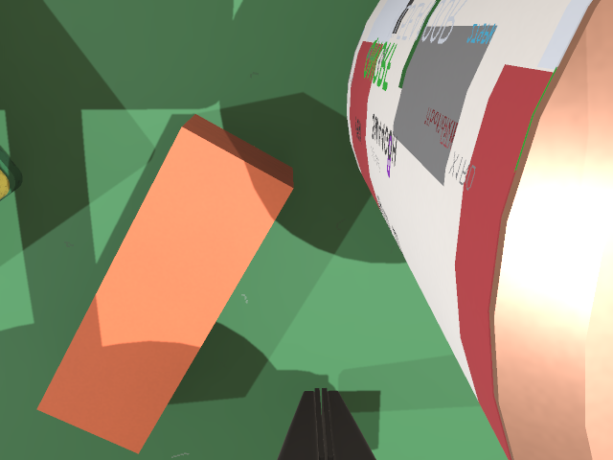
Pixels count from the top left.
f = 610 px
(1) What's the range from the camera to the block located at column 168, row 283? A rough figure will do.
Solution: Approximately 13 centimetres
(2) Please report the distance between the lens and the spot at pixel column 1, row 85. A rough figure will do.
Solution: Approximately 14 centimetres
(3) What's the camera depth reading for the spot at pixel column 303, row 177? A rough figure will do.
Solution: Approximately 14 centimetres
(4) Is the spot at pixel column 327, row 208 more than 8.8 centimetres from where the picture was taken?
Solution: Yes
